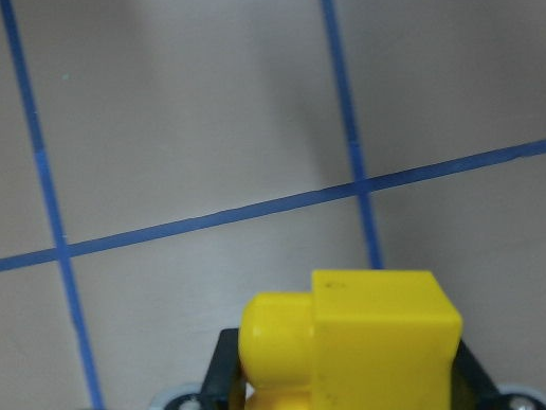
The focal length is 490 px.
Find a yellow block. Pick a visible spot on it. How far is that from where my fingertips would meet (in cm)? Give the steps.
Where the fingertips would meet: pixel (344, 350), depth ≈ 16.0 cm
Yellow block: pixel (357, 352), depth ≈ 13.1 cm
Forward = object depth − fingertip depth = 13.1 − 16.0 = -2.9 cm
Right of the fingertips ≈ 0.1 cm
Down from the fingertips ≈ -1.0 cm
Distance = √(forward² + right² + down²) = √((-2.9)² + 0.1² + (-1.0)²) = 3.1 cm
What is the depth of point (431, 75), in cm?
37.5
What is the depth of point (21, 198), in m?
0.392
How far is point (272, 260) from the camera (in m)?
0.387
